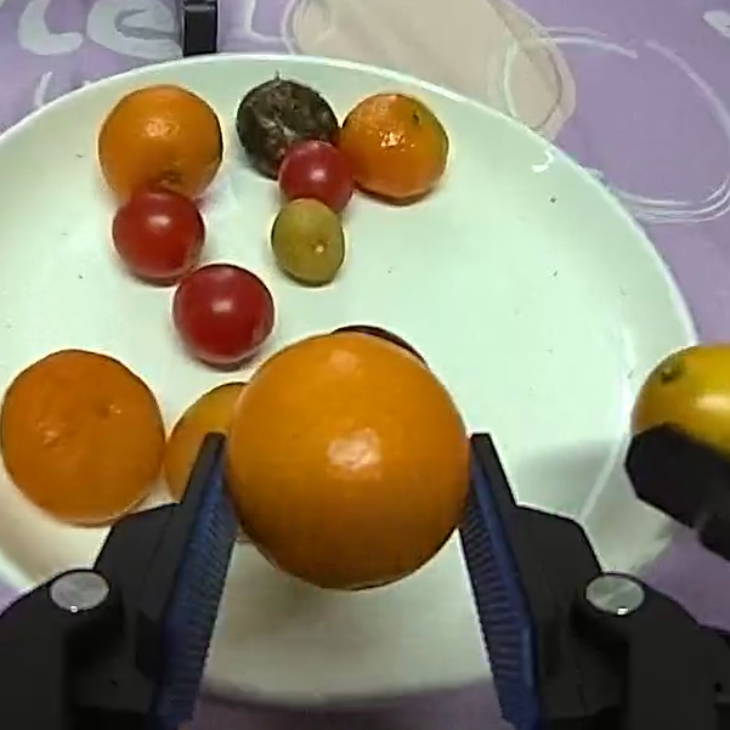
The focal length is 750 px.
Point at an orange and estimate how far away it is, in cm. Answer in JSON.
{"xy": [347, 458], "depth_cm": 9.1}
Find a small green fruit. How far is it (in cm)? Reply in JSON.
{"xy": [305, 242], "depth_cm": 24.4}
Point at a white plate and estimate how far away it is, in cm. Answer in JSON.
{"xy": [539, 318], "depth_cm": 26.3}
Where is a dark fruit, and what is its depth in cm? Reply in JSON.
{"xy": [287, 124], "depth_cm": 28.2}
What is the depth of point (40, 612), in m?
0.07
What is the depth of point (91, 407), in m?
0.17
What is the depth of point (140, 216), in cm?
23.1
